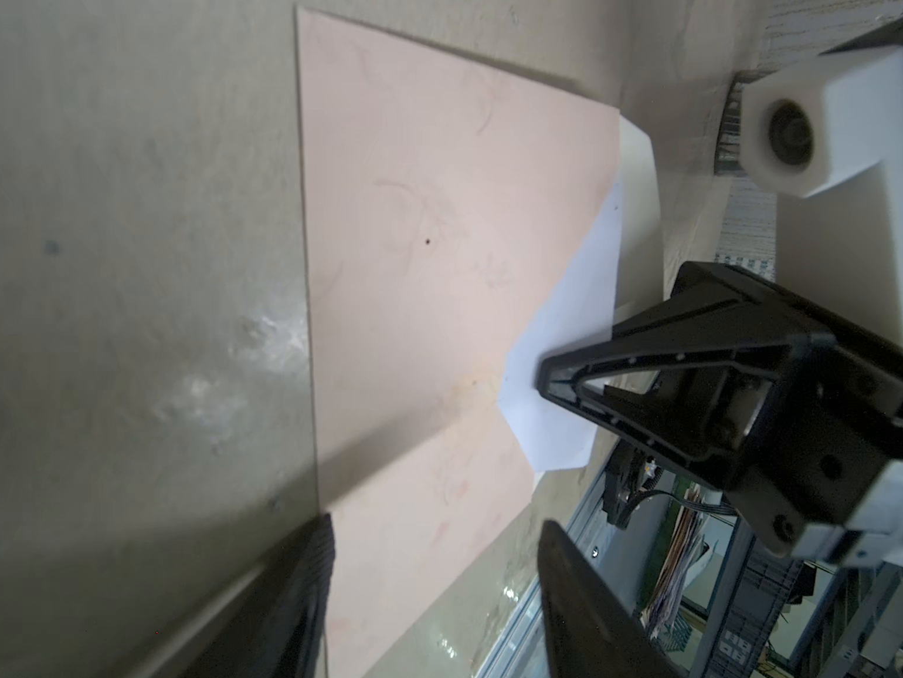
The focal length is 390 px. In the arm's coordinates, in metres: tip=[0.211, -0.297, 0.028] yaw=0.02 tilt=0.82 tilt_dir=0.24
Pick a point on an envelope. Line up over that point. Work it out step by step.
Envelope: at (426, 251)
Going straight down, the gripper lands at: (374, 501)
Gap right in the image: about 0.015 m
Gap up in the image: about 0.062 m
Image right, in the arm's axes = (cos(yaw), sin(yaw)) = (cos(0.02), sin(0.02)) = (1.000, 0.020)
Image up, in the arm's axes = (-sin(yaw), cos(yaw)) = (-0.020, 1.000)
Move = gap right * image right + gap up * image up = 0.015 * (1.000, 0.020) + 0.062 * (-0.020, 1.000) = (0.014, 0.062) m
Target = tip + move = (0.211, -0.297) + (0.014, 0.062) = (0.225, -0.235) m
Distance to move = sqrt(0.014^2 + 0.062^2) = 0.064 m
Already lined up (within 0.02 m)? 0.064 >= 0.02, so no
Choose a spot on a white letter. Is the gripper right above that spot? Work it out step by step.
White letter: at (574, 313)
Going straight down, the gripper lands at: (374, 501)
Gap right in the image: about 0.091 m
Gap up in the image: about 0.032 m
Image right, in the arm's axes = (cos(yaw), sin(yaw)) = (cos(0.02), sin(0.02)) = (1.000, 0.020)
Image up, in the arm's axes = (-sin(yaw), cos(yaw)) = (-0.020, 1.000)
Move = gap right * image right + gap up * image up = 0.091 * (1.000, 0.020) + 0.032 * (-0.020, 1.000) = (0.090, 0.034) m
Target = tip + move = (0.211, -0.297) + (0.090, 0.034) = (0.301, -0.263) m
Distance to move = sqrt(0.090^2 + 0.034^2) = 0.096 m
Lined up (within 0.02 m)? 0.096 >= 0.02, so no
